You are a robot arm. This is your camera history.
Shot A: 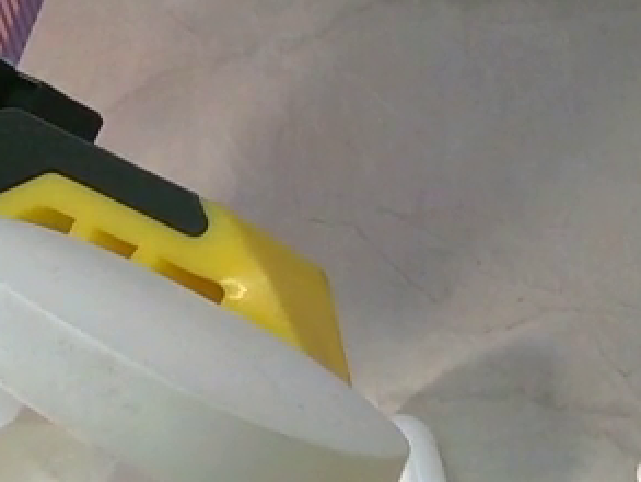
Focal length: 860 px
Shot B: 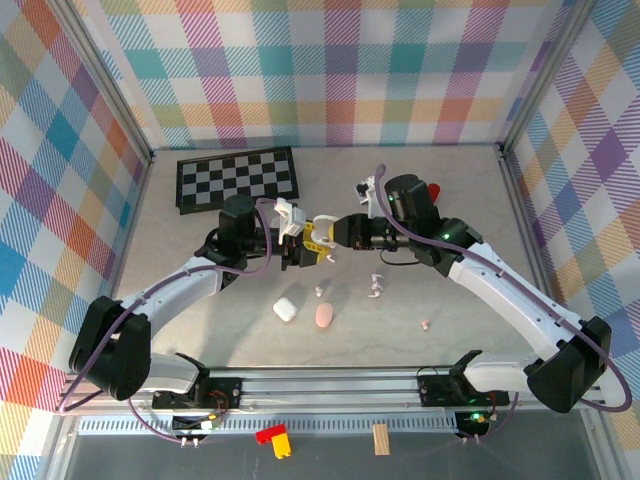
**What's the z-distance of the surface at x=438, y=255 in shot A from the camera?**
15.8 inches

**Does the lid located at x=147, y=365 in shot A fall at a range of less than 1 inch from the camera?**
no

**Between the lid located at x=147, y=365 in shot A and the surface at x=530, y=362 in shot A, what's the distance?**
12.4 inches

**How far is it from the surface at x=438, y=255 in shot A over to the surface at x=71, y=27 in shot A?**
14.3 inches

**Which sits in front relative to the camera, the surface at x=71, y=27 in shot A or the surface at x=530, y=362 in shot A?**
the surface at x=530, y=362 in shot A

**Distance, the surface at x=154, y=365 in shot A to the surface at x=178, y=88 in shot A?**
19.0 inches

